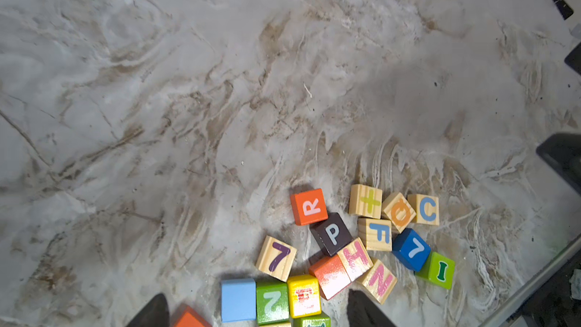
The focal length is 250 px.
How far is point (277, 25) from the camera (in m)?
0.288
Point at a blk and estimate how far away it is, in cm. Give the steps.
Location: (330, 275)
Edges: (318, 282), (344, 268)
Apparent span = √((344 − 318)² + (282 − 268)²) = 30 px
Real span ≈ 2.8 cm
Distance = focal length × real span / apparent span = 250 × 2.8 / 30 = 23.3 cm
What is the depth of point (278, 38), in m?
0.285
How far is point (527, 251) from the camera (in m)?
0.312
